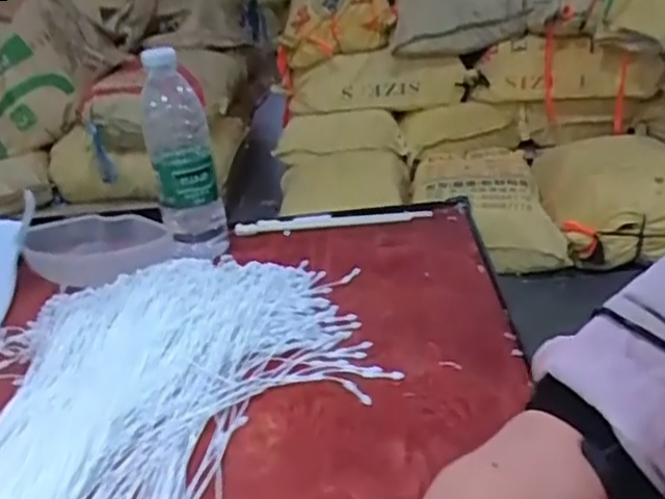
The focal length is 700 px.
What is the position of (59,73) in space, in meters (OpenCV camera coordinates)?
(-0.975, -0.630, 2.517)

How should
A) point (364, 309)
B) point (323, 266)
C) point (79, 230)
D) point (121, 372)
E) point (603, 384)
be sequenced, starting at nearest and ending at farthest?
point (603, 384)
point (121, 372)
point (364, 309)
point (323, 266)
point (79, 230)

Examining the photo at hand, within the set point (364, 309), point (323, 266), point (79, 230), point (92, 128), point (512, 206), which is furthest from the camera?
point (92, 128)

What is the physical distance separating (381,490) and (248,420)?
116mm

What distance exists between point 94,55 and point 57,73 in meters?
0.143

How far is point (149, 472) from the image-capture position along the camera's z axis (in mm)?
463

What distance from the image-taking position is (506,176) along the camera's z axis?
212.1 centimetres

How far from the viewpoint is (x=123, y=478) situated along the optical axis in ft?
1.517

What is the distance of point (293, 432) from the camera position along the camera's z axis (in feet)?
1.634

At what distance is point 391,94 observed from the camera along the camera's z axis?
2655 mm

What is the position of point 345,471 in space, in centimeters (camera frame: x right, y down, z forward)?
(0.9, 14.5, 46.1)

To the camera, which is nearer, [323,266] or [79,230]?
[323,266]

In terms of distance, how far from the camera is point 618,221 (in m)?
1.916

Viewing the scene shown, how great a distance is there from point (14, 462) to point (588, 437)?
0.374m

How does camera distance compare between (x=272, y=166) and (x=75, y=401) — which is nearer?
(x=75, y=401)

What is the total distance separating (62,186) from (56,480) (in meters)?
2.360

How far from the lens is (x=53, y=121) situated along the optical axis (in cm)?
257.3

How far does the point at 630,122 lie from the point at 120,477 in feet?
7.477

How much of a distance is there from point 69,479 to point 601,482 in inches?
13.01

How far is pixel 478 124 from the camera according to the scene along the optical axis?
8.665 feet

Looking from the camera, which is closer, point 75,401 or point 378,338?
point 75,401

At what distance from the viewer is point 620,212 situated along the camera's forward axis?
1907 millimetres

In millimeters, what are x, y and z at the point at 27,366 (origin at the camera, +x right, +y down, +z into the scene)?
(-260, 100, 601)
